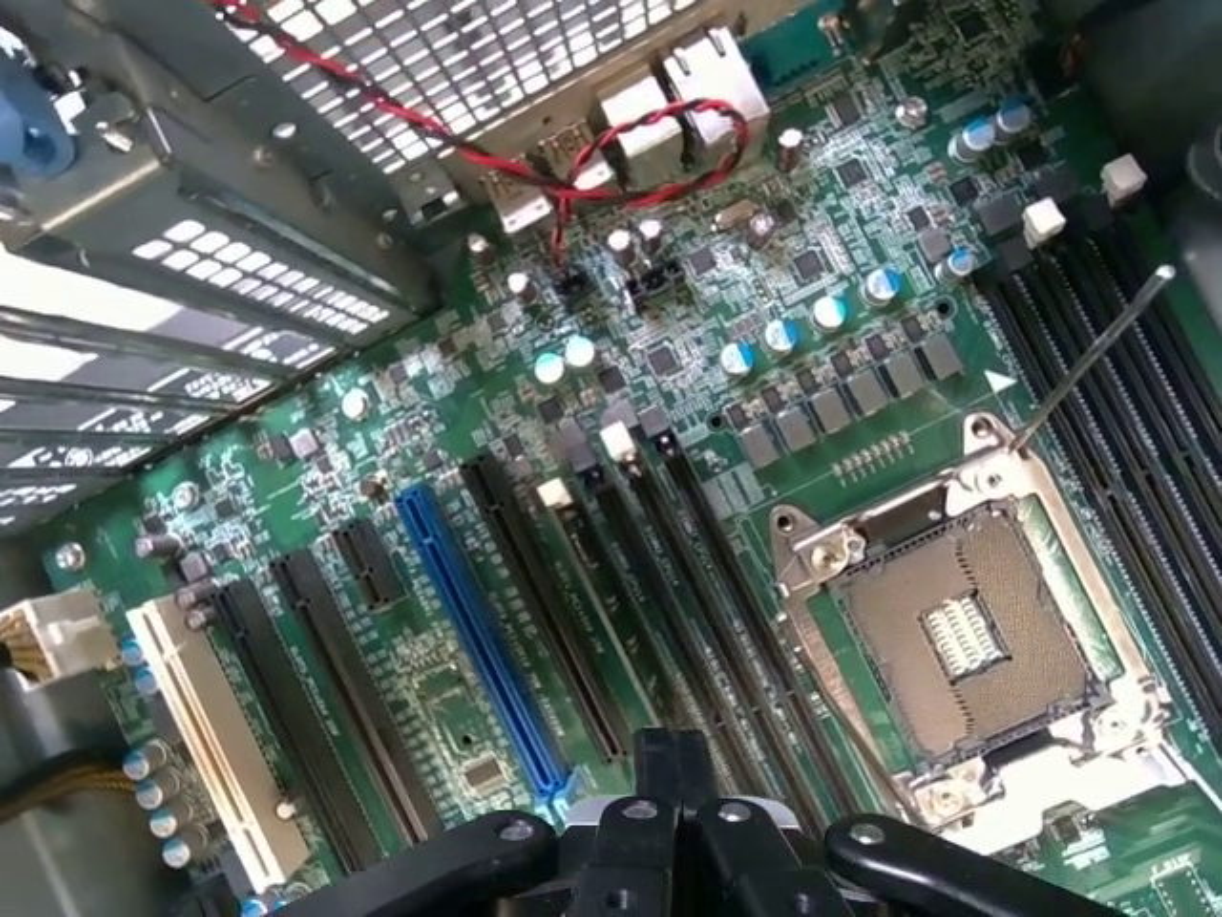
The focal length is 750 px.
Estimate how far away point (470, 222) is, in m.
0.21
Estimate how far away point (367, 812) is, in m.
0.22
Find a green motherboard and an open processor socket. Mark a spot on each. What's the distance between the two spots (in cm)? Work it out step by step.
Green motherboard: pixel (802, 325), depth: about 20.2 cm
Open processor socket: pixel (974, 640), depth: about 19.8 cm
Difference across the image: about 9.5 cm
Depth difference = 20.2 - 19.8 = 0.4 cm
Distance = sqrt(difference across the image^2 + depth difference^2) = sqrt(9.5^2 + 0.4^2) = 9.5 cm
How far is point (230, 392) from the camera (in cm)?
20.2
